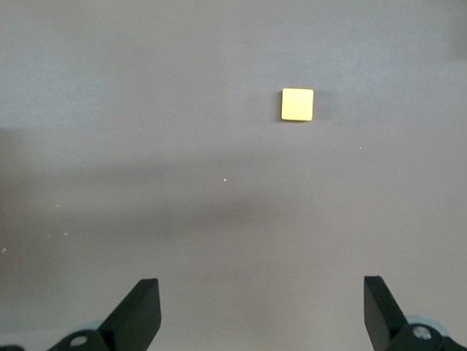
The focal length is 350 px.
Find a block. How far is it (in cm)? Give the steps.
Position in the image: (297, 105)
Edges: (281, 103), (314, 105)
Span in the image = √((314 - 281)² + (105 - 103)²) = 33 px
Real span ≈ 5.2 cm
Distance = focal length · real span / span in the image = 350 · 5.2 / 33 = 55.2 cm
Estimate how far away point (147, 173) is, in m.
0.622
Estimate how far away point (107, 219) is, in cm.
63.6
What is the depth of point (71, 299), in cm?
66.1
